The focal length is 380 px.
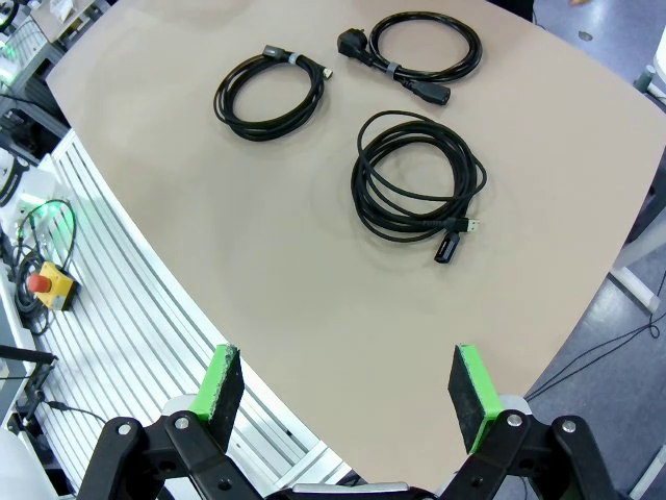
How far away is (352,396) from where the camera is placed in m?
0.35

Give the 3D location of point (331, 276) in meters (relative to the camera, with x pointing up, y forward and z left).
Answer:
(-0.021, 0.390, 0.003)

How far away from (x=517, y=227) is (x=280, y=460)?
43.9 cm

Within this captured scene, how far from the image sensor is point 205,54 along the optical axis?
0.54 m

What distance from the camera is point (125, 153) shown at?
520 mm

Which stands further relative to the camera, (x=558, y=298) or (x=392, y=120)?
(x=392, y=120)

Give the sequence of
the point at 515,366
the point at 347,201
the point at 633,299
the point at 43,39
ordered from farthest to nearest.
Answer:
1. the point at 43,39
2. the point at 633,299
3. the point at 347,201
4. the point at 515,366

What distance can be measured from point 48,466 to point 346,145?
2.824 feet

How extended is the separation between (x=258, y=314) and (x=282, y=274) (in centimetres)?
5.0

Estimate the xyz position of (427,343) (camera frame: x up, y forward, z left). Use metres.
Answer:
(-0.084, 0.350, -0.090)

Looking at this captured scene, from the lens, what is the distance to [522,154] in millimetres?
379

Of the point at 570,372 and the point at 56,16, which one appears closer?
the point at 570,372

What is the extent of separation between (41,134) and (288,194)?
2560 millimetres

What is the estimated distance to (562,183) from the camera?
36.0 centimetres

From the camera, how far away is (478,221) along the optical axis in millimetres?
366

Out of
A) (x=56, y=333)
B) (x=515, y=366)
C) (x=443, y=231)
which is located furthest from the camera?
(x=56, y=333)

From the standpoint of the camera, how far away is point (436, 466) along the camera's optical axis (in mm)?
315

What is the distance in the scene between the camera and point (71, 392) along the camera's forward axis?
0.60 m

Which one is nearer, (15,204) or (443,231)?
(443,231)

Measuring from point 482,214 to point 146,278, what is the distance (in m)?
0.56

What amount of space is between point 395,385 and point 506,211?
211mm

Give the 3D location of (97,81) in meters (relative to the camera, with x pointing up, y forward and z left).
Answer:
(0.363, 0.616, 0.494)

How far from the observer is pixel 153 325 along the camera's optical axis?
1.933 feet
